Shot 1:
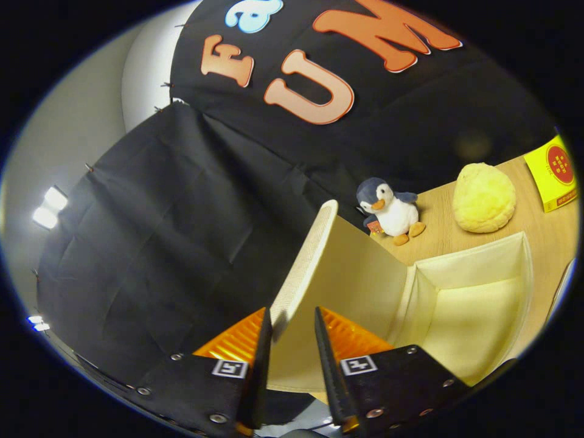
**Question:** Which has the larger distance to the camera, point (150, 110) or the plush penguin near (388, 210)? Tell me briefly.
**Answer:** Point (150, 110).

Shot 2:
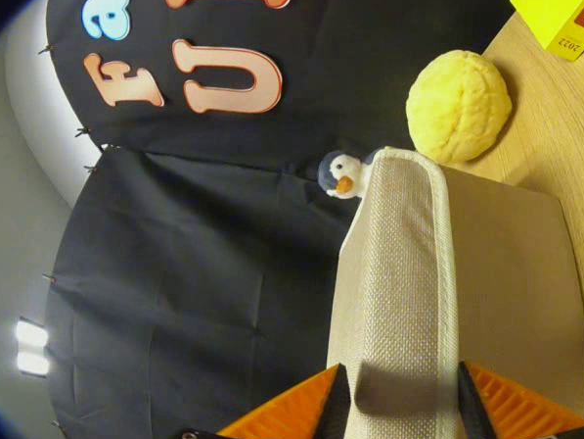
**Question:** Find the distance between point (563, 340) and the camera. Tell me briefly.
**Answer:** Roughly 0.152 meters from the viewpoint.

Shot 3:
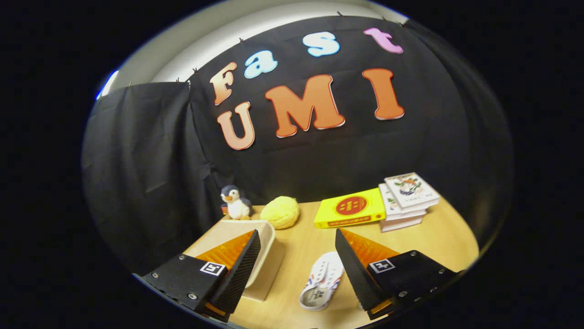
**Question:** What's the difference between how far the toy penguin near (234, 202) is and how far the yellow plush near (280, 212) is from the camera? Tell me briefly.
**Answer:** by 0.168 meters

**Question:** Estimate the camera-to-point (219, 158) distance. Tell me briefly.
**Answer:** That's 1.004 meters.

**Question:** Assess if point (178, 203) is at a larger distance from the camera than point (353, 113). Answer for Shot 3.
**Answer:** yes

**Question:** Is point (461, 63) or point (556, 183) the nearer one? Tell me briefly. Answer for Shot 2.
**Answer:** Point (556, 183) is closer to the camera.

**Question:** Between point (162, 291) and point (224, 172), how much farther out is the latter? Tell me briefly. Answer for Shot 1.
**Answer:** Around 0.237 meters deeper.

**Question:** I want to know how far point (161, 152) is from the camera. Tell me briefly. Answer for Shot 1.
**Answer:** 0.848 meters, roughly.

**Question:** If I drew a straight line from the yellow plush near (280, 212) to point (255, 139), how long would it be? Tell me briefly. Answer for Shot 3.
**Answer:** My estimate is 0.522 meters.

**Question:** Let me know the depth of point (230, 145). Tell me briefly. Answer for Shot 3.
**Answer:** 0.932 meters or so.

